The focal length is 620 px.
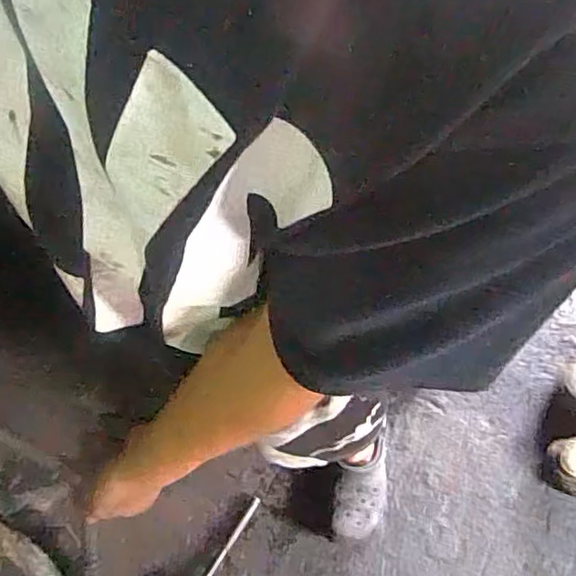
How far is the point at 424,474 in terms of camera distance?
119.8 centimetres

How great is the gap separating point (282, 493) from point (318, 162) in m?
1.070

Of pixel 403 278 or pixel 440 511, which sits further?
pixel 440 511

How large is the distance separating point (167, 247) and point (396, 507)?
3.461ft

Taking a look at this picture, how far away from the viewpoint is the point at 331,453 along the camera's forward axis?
80.1 centimetres

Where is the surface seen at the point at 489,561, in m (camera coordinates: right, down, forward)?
(0.377, 0.511, 1.134)

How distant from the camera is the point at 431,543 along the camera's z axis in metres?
1.146

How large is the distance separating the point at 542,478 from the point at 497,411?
0.499ft

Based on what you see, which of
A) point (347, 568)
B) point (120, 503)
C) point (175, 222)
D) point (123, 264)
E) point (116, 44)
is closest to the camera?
point (116, 44)

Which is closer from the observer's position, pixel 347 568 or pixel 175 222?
pixel 175 222

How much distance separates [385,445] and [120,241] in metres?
0.972

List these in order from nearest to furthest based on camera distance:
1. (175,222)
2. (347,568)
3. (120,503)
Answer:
(175,222)
(120,503)
(347,568)

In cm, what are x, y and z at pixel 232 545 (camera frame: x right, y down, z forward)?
(-10.6, 48.9, 115.5)

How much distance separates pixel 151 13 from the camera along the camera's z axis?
0.560ft

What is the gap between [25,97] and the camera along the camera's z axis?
25.0 cm

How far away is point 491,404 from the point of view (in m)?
1.238

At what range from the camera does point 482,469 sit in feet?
3.924

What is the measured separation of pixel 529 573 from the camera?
44.47 inches

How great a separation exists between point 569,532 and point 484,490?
0.563 feet

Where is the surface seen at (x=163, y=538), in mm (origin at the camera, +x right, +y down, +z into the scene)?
(-235, 473, 1148)

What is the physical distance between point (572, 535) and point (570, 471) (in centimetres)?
11.8

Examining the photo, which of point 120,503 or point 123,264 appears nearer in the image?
point 123,264

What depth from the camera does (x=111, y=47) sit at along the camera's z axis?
6.98 inches
